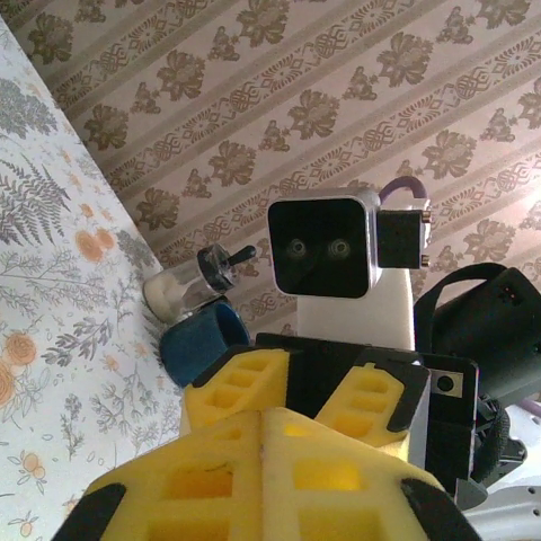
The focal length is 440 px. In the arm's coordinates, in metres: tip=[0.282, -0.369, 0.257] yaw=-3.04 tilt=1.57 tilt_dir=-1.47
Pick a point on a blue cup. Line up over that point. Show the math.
Blue cup: pixel (196, 340)
Spot straight below the gripper: left of the image
Error right in the image ≈ 0.151 m
Error up in the image ≈ 0.355 m
Image right, in the arm's axes = (cos(yaw), sin(yaw)) = (cos(-3.04), sin(-3.04)) = (-0.995, -0.101)
Image up, in the arm's axes = (-sin(yaw), cos(yaw)) = (0.101, -0.995)
Move = error right × image right + error up × image up = 0.151 × (-0.995, -0.101) + 0.355 × (0.101, -0.995) = (-0.114, -0.368) m
New position = tip + move = (0.282, -0.369) + (-0.114, -0.368) = (0.168, -0.737) m
Length of the move = √((-0.114)² + (-0.368)²) = 0.385 m
Lined up already (within 0.02 m)? 0.385 ≥ 0.02, so no
